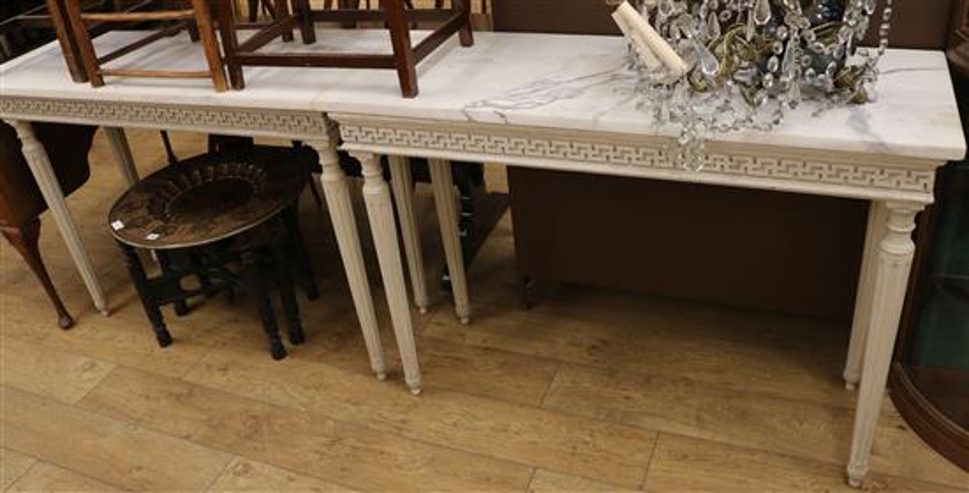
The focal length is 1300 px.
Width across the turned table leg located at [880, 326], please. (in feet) 0.3 feet
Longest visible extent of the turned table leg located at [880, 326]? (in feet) 2.0 feet
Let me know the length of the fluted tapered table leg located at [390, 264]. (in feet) 2.0 feet
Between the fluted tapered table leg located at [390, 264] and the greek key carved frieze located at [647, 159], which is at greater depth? The fluted tapered table leg
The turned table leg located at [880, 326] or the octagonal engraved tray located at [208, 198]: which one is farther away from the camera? The octagonal engraved tray
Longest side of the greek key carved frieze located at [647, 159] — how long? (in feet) 4.3 feet
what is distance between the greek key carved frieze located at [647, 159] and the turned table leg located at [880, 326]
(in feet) 2.1 feet
